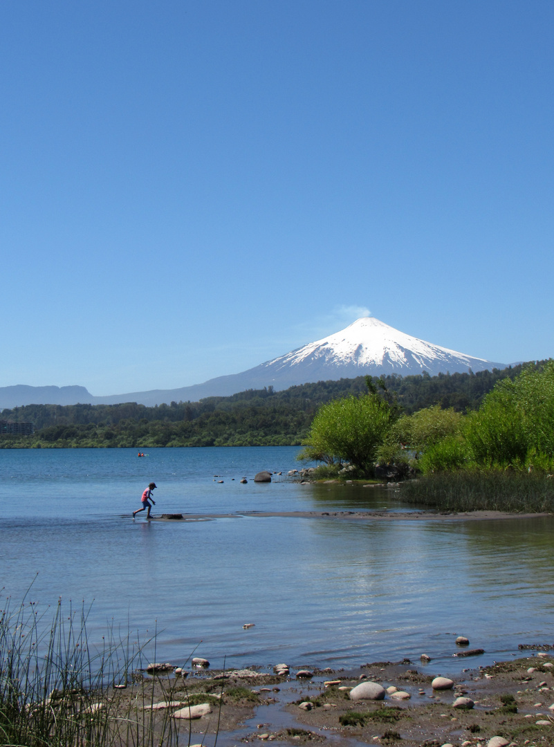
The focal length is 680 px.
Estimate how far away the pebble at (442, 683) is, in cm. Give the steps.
Edges: (431, 684), (454, 684)
Actual size ≈ 30.7 cm
Apparent size = 454 - 431 = 23 px
Distance = focal length * actual size / apparent size = 680 * 30.7 / 23 = 907.7 cm
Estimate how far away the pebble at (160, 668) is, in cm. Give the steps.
Edges: (146, 669), (174, 666)
Actual size ≈ 43.4 cm
Apparent size = sqrt((174 - 146)^2 + (669 - 666)^2) = 28 px
Distance = focal length * actual size / apparent size = 680 * 43.4 / 28 = 1054.0 cm
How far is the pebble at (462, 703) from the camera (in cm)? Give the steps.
Edges: (453, 702), (474, 705)
Actual size ≈ 25.7 cm
Apparent size = sqrt((474 - 453)^2 + (705 - 702)^2) = 21 px
Distance = focal length * actual size / apparent size = 680 * 25.7 / 21 = 832.2 cm
